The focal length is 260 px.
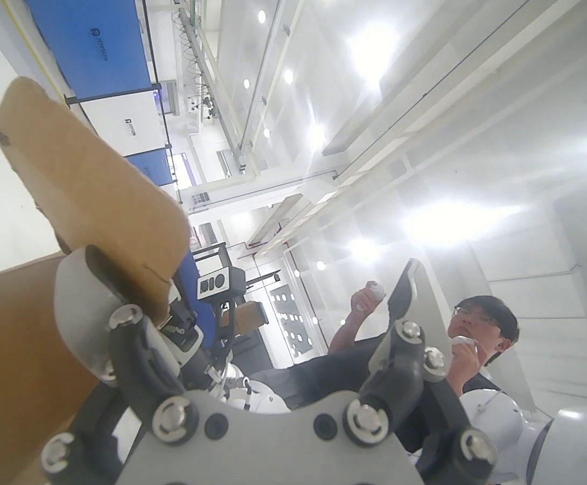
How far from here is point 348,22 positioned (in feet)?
12.943

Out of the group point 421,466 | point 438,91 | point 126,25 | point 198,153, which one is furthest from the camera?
point 198,153

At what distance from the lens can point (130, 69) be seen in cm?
281.8

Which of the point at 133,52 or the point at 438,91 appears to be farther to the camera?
the point at 438,91

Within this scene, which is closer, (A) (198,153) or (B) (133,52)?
(B) (133,52)

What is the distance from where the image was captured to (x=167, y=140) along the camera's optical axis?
4.241m

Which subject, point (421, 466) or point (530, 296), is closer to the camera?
point (421, 466)

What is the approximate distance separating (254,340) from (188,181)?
5.514 metres

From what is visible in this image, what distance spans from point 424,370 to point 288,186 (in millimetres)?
6445

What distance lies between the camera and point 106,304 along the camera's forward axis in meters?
0.082

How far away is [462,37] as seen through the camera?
364.3cm

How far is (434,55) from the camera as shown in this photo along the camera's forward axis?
3.969 metres

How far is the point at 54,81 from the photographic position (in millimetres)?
2522

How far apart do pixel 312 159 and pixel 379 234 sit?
93.27 inches

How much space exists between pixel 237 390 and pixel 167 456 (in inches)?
9.69

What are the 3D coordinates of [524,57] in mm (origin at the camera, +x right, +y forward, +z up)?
(3168, 3427, 2529)

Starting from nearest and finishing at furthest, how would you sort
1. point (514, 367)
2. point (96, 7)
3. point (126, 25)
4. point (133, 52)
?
point (96, 7)
point (126, 25)
point (133, 52)
point (514, 367)

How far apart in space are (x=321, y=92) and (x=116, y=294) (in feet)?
18.441

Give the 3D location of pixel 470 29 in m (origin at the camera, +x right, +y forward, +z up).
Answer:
(2.475, 3.524, 2.960)

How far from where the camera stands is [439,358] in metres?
0.083

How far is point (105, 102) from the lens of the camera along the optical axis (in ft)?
10.042

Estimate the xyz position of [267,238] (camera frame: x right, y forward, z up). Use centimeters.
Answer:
(-83.0, 837.5, 11.4)

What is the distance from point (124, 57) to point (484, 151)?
5.218 metres
